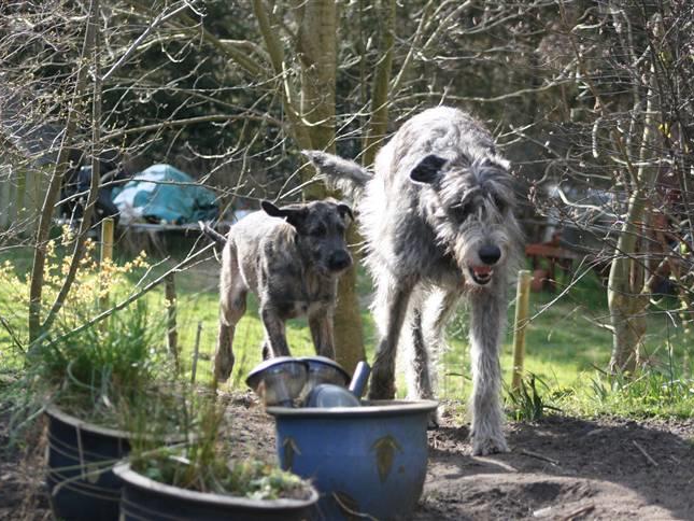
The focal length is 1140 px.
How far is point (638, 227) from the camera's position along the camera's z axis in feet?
27.8

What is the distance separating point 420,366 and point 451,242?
1474mm

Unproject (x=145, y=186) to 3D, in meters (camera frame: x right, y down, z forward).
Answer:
(-3.88, -1.42, 21.89)

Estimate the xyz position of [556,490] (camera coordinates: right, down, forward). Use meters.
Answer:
(1.08, 1.19, 5.89)

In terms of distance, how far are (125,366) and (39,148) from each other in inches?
212

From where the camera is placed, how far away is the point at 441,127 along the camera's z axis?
25.3 feet

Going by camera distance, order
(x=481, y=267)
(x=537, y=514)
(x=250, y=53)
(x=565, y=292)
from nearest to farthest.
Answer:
(x=537, y=514) < (x=481, y=267) < (x=565, y=292) < (x=250, y=53)

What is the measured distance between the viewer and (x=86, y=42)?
25.6 feet

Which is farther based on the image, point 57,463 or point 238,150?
point 238,150

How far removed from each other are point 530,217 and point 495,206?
17271mm

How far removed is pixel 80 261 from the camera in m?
8.14

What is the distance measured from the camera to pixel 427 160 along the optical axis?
711 cm

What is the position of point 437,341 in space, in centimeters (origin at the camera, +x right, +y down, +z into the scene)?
(68, 61, 855)

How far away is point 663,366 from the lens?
9.04 meters

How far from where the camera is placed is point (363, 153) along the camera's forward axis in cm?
1021

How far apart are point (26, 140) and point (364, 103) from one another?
14.1ft

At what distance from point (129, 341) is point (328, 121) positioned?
5.35m

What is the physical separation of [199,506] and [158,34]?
720cm

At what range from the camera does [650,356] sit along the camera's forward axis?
30.6ft

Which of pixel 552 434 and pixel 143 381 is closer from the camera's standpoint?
pixel 143 381

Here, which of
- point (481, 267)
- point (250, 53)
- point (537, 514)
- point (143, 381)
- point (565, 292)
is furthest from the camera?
point (250, 53)

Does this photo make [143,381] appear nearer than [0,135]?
Yes

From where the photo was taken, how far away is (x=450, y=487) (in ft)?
19.5
